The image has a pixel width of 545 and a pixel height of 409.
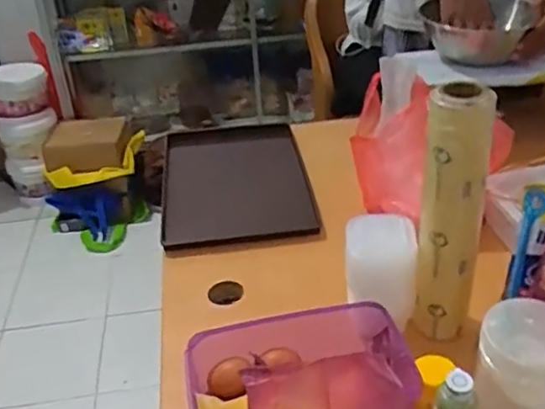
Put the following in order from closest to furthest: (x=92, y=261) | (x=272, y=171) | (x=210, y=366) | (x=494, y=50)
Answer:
(x=210, y=366) → (x=494, y=50) → (x=272, y=171) → (x=92, y=261)

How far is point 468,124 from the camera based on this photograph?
616 millimetres

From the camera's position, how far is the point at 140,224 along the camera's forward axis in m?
2.267

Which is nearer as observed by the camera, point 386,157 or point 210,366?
point 210,366

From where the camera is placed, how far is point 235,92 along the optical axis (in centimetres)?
267.6

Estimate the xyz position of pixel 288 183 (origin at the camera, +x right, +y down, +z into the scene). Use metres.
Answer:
(0.036, -0.047, 1.394)

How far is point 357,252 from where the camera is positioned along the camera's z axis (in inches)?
27.81

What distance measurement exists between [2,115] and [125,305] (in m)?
0.868

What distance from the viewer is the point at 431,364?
2.207 feet

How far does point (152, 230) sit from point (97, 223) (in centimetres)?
20.1

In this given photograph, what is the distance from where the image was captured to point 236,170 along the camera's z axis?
4.396 ft

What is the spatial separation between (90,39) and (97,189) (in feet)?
1.810

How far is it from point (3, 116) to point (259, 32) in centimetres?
96.1

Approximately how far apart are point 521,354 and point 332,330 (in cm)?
21.3

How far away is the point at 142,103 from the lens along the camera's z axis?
8.709 feet

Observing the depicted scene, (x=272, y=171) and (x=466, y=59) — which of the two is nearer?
(x=466, y=59)

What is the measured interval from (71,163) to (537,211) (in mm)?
1752

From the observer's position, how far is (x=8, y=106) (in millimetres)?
2186

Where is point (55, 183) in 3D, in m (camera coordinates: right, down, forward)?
(-0.771, -0.073, 2.275)

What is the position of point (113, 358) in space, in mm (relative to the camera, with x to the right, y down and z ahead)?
(-456, 444, 1840)

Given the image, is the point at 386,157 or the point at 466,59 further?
the point at 466,59

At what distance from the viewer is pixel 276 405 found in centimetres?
49.5

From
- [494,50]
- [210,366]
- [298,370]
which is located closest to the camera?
[298,370]
